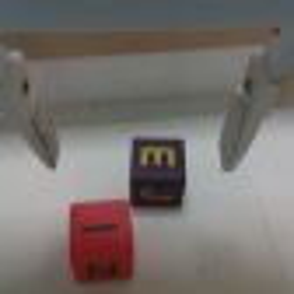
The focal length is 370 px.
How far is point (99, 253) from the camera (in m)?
0.189
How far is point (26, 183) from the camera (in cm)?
25.4
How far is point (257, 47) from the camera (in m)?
0.247
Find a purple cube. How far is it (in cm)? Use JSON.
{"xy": [162, 173], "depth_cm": 22.4}
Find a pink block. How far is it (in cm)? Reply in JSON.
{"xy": [103, 239], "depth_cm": 19.1}
